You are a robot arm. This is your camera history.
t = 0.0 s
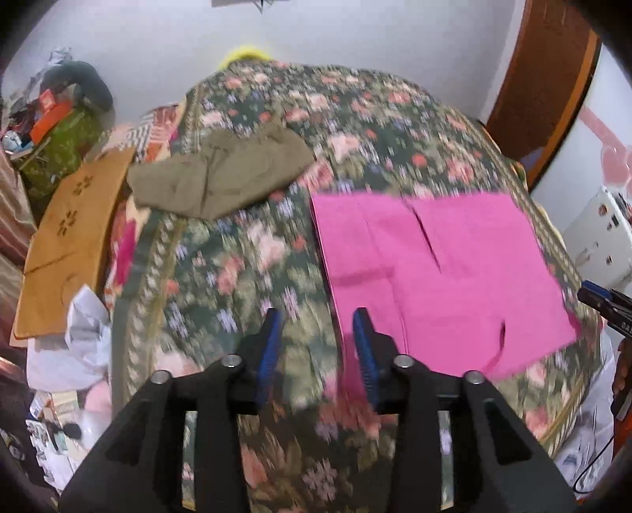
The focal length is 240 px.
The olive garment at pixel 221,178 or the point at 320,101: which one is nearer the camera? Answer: The olive garment at pixel 221,178
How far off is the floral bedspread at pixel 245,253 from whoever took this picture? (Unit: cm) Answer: ~28.1 cm
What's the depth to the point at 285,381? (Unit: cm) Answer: ~15.6 cm
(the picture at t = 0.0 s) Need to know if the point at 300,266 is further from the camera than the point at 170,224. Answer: No
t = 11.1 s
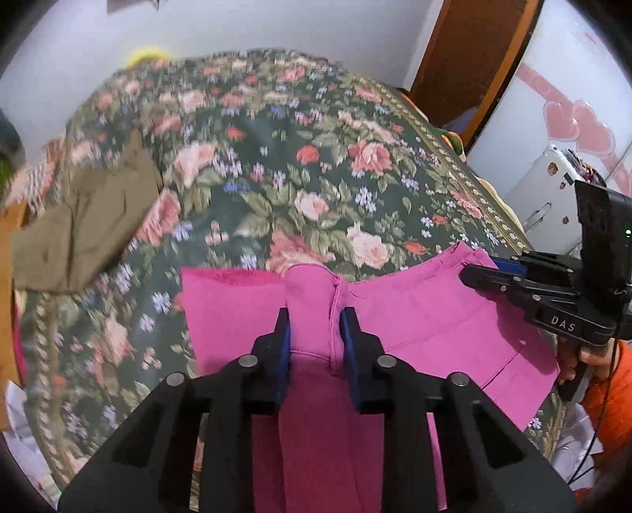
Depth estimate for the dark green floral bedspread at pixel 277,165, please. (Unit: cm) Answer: ~25.0 cm
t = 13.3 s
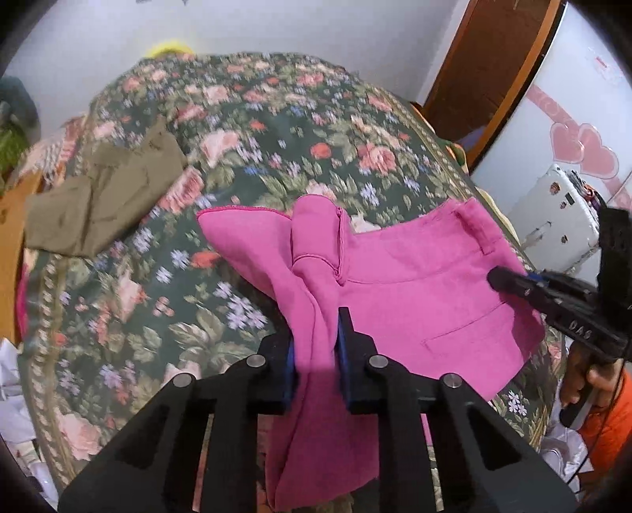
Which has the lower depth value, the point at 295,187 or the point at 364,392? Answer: The point at 364,392
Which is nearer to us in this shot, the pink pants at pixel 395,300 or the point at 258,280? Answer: The point at 258,280
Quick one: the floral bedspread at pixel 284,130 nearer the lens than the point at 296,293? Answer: No
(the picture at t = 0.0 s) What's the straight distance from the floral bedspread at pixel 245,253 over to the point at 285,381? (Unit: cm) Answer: ~16.8 cm
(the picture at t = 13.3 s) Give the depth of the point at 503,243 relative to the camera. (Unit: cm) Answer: ~16.2 cm
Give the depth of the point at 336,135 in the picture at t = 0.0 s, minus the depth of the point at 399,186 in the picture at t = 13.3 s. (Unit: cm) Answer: 5.1 cm
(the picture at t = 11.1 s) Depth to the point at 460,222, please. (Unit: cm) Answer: ~25.7 cm
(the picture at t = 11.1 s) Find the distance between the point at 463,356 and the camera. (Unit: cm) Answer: ~13.4 cm
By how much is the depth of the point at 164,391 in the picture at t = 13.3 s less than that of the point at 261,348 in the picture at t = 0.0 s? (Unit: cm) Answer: 3.0 cm
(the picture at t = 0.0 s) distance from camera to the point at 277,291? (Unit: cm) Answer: ~20.7 cm
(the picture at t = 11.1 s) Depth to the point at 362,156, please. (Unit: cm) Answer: ~27.6 cm
